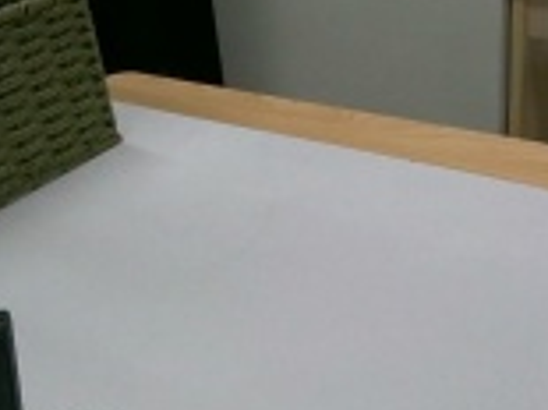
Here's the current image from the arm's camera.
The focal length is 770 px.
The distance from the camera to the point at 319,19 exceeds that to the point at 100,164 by 1142 mm.
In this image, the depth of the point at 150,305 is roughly 412 mm.
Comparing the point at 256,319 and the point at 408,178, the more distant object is the point at 408,178.
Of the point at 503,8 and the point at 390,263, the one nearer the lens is the point at 390,263.
